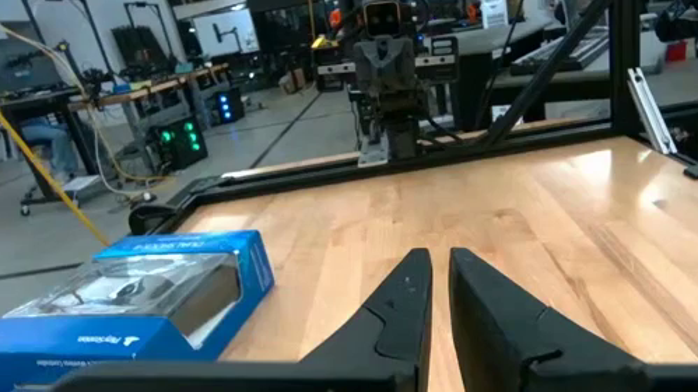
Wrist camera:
**Question:** Tell me how to nudge the arm so it's aiming right at the blue box at pixel 126,311. (Unit: mm) Number only. Positive means right and up.
**Answer:** (-221, -150)

**Question:** How far is the blue box at pixel 126,311 in front of your fingers, counting only the gripper's forward direction, in mm? Number only.
**Answer:** 201

